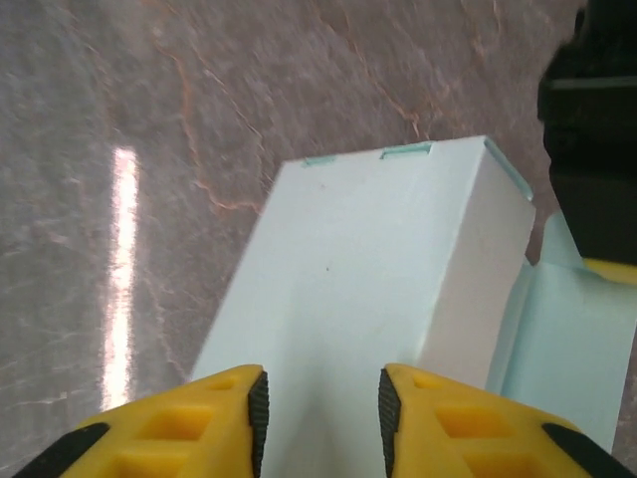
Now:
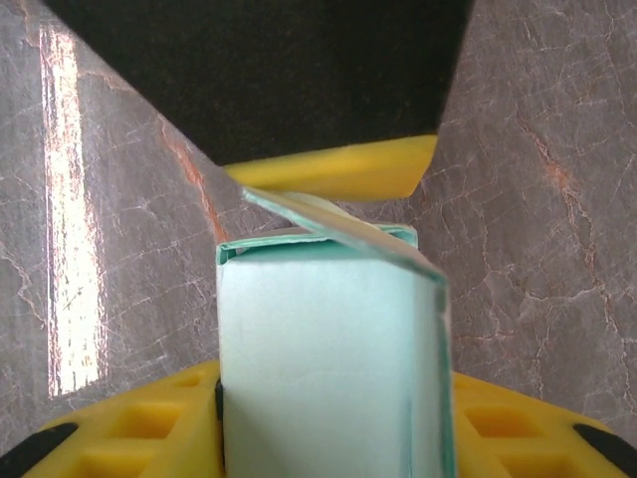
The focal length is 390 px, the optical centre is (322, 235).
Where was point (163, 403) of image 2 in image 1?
on the gripper
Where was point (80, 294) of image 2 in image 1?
hidden
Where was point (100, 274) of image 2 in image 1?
hidden
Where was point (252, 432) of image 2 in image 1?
moved
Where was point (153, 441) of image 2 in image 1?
on the gripper
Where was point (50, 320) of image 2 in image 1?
hidden
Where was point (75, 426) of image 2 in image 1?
on the gripper
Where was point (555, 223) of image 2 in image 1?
out of view
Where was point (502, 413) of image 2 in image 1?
on the gripper
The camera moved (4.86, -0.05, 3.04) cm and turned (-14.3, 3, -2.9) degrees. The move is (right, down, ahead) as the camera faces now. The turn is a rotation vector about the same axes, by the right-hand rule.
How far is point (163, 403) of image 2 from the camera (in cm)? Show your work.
Match in image 1: it moves with the camera, so can't triangulate
Depth by eye ~ 7.0 cm
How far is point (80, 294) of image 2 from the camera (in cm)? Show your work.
Match in image 1: hidden, so can't triangulate
Depth by eye ~ 16.8 cm
